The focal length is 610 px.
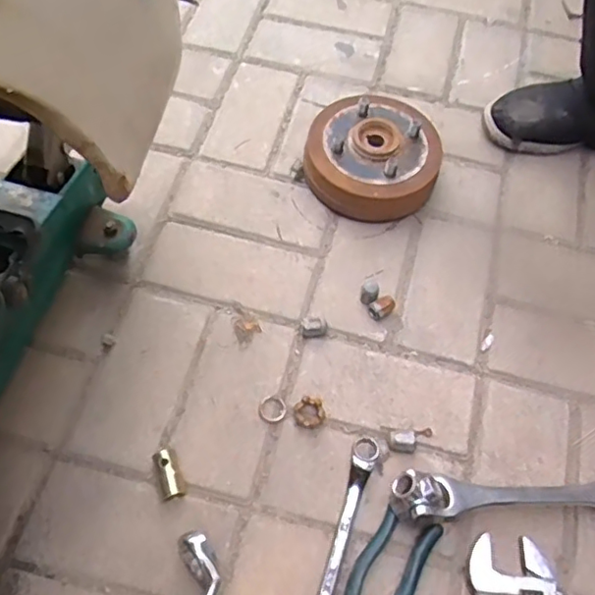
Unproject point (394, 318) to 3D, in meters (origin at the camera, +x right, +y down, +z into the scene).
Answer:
(0.108, 0.024, 0.681)

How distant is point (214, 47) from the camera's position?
87.4 cm

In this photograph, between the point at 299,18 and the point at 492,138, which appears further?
the point at 299,18

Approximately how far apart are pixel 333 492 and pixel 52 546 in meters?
0.263

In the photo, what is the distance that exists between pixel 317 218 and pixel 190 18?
15.68 inches

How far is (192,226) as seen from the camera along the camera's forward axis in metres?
0.730

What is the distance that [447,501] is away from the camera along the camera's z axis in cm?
57.1

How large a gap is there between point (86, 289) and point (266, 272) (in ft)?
0.659

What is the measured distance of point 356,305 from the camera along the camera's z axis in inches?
27.02

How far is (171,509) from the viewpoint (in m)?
0.575

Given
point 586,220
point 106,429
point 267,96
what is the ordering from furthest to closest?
point 267,96 → point 586,220 → point 106,429

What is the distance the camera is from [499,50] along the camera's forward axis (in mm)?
887

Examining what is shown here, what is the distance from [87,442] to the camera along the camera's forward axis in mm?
600

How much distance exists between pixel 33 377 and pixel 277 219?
0.324 meters

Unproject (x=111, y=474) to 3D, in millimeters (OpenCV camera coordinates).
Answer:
(-179, 171, 586)

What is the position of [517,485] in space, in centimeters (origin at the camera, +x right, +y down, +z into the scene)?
(21.7, 18.5, 60.0)

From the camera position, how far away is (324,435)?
0.616 meters

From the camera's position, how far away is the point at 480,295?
0.704 meters

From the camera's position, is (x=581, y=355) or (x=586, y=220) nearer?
(x=581, y=355)

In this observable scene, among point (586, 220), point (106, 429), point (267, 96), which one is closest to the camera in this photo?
point (106, 429)

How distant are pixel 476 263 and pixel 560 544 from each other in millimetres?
314

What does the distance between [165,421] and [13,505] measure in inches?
6.12

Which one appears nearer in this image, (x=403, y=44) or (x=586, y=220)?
(x=586, y=220)
